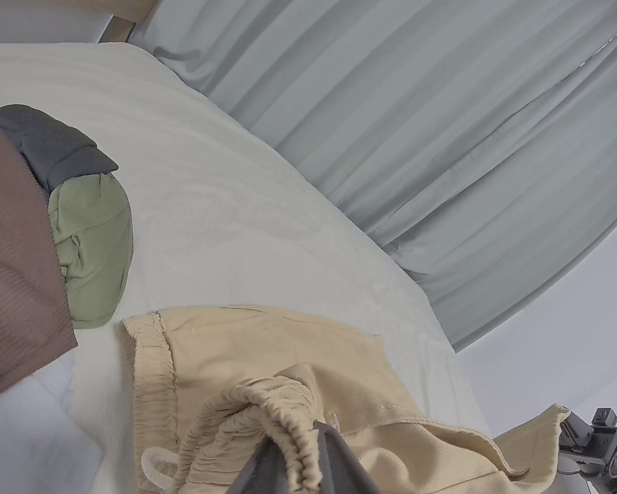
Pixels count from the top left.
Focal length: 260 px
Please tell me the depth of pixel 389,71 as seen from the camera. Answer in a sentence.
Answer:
I'd estimate 95.1 centimetres.
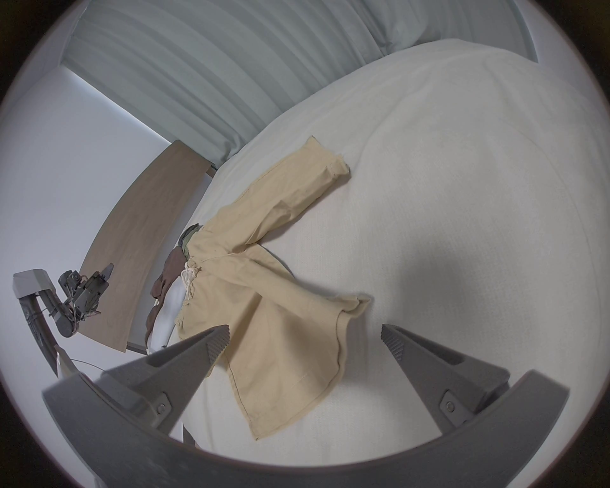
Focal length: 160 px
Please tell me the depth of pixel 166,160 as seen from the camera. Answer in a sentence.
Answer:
I'd estimate 94.1 centimetres.
